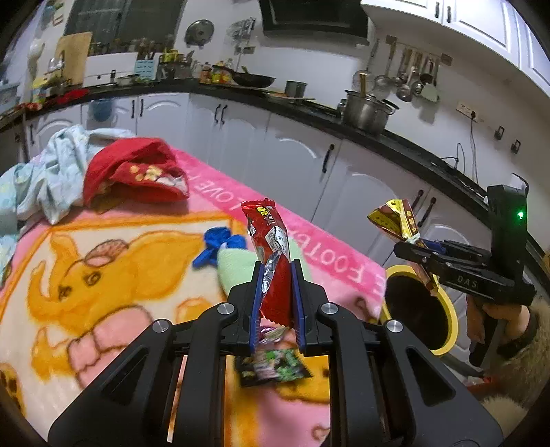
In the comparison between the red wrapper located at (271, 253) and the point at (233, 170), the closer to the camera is the red wrapper located at (271, 253).
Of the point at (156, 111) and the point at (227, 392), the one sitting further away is the point at (156, 111).
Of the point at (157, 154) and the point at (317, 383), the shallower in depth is the point at (317, 383).
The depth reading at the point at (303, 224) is 452 mm.
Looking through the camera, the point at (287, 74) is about 1365 mm away.
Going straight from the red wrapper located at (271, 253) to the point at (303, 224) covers 338 mm.
